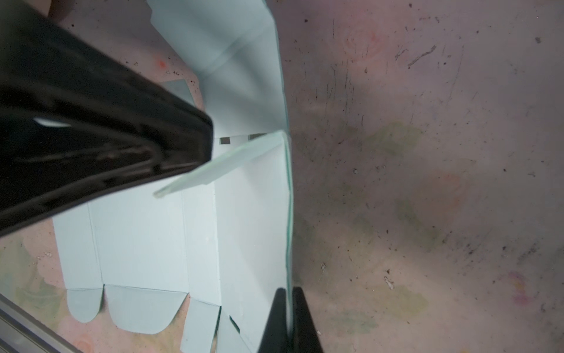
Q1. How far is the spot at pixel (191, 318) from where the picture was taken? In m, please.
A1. 0.194 m.

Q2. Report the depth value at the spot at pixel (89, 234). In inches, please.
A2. 8.2 in.

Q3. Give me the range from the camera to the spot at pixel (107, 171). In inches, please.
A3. 2.1 in.

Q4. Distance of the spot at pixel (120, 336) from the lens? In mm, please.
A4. 217 mm.

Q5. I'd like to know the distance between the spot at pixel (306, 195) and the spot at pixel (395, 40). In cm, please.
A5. 15.8 cm.

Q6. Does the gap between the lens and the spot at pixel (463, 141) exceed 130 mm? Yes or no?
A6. Yes.

